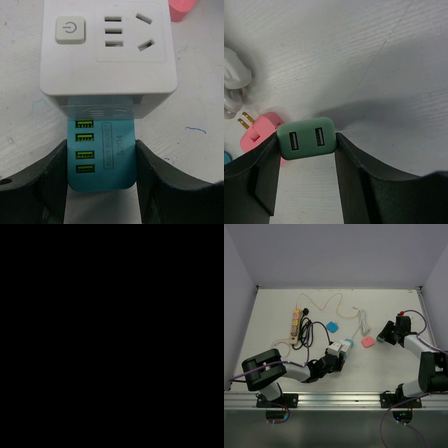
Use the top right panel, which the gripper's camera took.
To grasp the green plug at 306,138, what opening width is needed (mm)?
27
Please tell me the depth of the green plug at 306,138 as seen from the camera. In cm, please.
13
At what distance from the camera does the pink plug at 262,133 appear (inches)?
8
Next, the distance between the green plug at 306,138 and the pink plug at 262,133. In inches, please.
3
